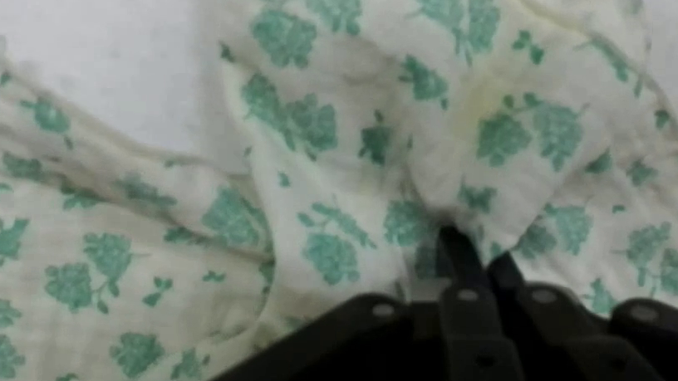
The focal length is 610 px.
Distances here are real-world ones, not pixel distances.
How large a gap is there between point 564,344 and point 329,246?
0.073m

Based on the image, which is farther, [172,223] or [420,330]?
[172,223]

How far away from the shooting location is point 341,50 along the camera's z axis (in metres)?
0.151

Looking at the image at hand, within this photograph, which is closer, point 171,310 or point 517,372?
point 517,372

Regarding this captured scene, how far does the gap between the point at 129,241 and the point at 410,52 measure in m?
0.093

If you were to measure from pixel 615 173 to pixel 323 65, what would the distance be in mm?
84

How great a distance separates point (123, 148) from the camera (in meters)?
0.162

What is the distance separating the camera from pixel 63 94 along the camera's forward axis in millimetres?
156

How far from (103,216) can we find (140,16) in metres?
0.056

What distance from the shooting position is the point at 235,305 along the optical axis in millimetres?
175

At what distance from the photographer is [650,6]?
156 millimetres

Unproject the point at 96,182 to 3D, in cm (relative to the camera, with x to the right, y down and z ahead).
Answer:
(-6.5, -0.2, 16.7)

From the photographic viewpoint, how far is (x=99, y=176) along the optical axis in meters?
0.166

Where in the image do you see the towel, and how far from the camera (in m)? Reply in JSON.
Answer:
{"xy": [318, 119], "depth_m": 0.158}

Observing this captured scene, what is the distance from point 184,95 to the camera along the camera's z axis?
158 millimetres

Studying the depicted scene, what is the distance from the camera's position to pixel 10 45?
0.500ft

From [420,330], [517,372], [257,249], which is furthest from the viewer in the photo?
[257,249]

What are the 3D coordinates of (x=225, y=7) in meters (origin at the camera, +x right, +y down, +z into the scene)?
(-0.028, -0.045, 0.152)
